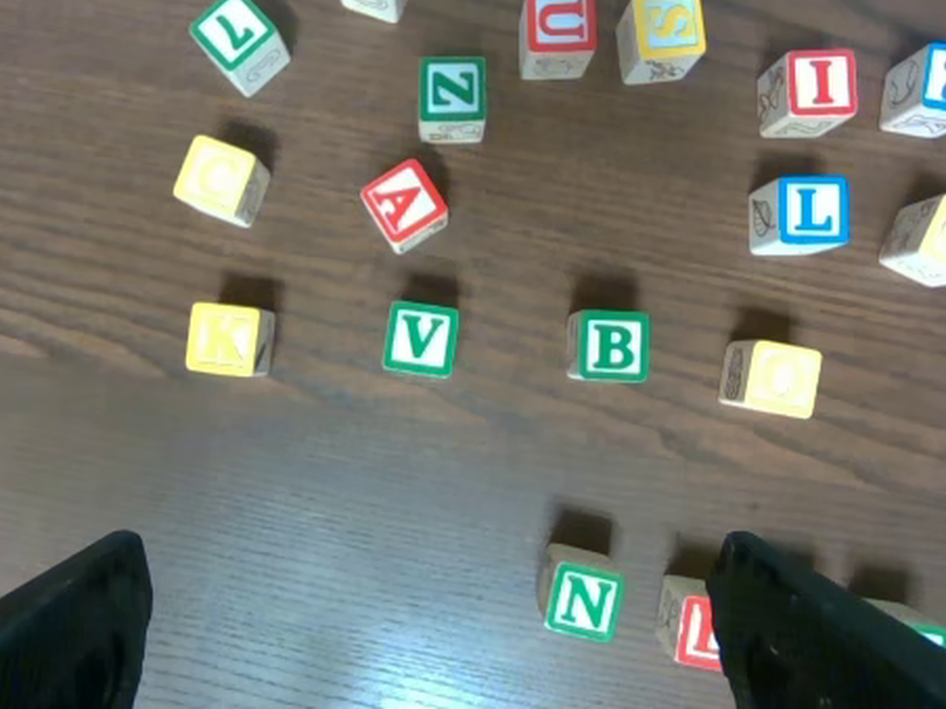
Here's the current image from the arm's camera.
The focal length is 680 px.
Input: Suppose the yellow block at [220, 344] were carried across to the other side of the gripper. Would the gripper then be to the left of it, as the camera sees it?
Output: Yes.
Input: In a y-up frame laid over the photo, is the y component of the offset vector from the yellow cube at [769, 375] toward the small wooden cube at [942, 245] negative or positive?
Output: Positive.
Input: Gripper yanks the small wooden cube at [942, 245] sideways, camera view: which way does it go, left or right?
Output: Left.
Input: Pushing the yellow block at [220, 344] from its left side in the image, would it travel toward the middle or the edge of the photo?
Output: The middle.
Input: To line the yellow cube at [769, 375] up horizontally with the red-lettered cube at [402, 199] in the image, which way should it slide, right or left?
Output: Left.
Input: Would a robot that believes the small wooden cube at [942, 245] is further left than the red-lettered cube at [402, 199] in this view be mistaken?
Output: Yes.
